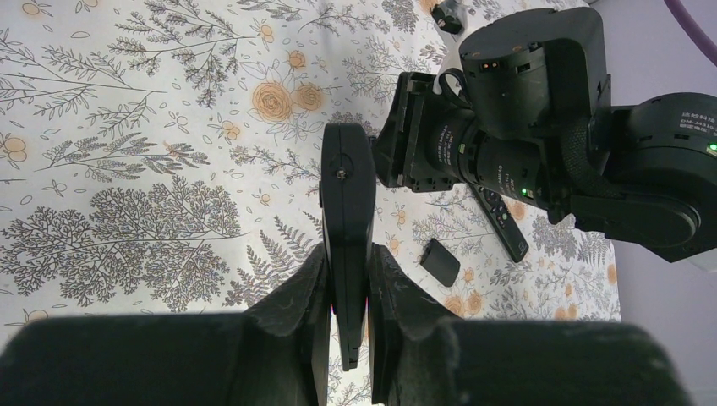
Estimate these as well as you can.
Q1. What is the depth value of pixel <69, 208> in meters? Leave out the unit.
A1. 0.253

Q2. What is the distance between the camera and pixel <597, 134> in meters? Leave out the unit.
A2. 0.206

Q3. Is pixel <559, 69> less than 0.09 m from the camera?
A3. nope

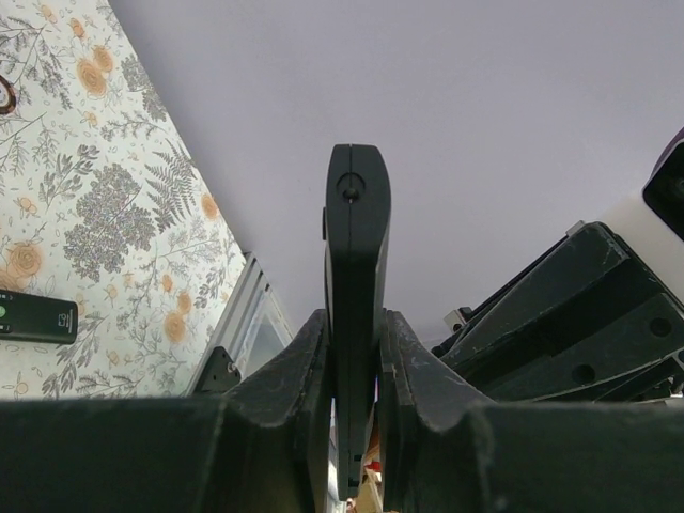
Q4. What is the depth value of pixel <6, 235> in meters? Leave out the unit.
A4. 0.400

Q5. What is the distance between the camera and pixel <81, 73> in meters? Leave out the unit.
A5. 0.522

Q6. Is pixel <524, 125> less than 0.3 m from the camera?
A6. nope

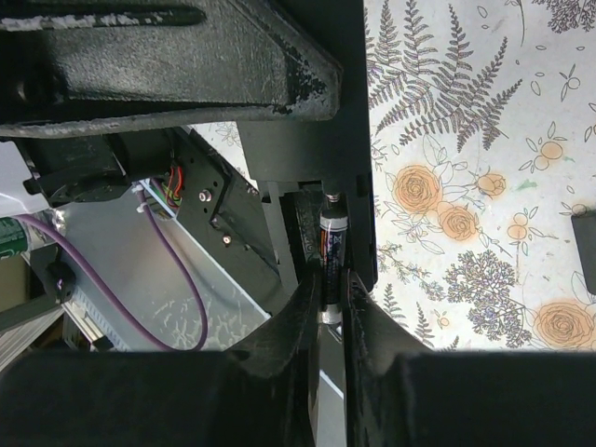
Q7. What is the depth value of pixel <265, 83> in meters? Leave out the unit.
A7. 0.098

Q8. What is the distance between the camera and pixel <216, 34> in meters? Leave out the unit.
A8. 0.093

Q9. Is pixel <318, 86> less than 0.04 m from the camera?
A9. nope

